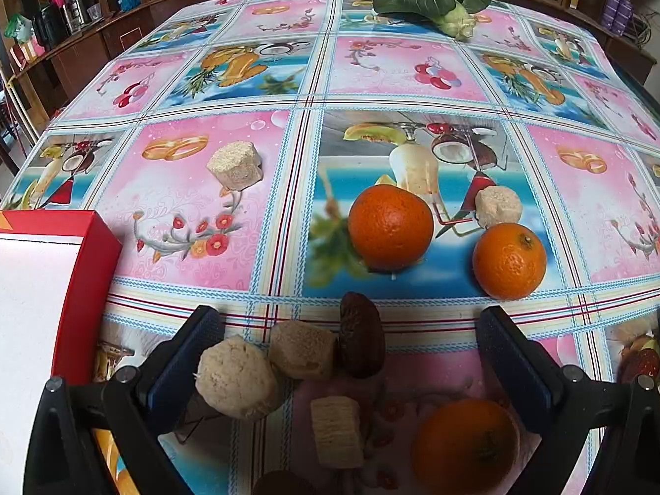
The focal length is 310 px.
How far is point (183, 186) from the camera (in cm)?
15.4
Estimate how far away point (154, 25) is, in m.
0.921
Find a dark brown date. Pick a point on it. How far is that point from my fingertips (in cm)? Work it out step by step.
Where the fingertips would meet: pixel (349, 299), depth ~ 13.1 cm
Dark brown date: pixel (360, 344), depth ~ 9.4 cm
Forward = object depth - fingertip depth = 9.4 - 13.1 = -3.7 cm
Right of the fingertips ~ 0.3 cm
Down from the fingertips ~ 0.6 cm
Total distance = sqrt(forward**2 + right**2 + down**2) = sqrt((-3.7)**2 + 0.3**2 + 0.6**2) = 3.8 cm
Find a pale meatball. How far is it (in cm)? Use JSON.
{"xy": [236, 382], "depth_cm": 7.5}
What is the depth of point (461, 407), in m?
0.074
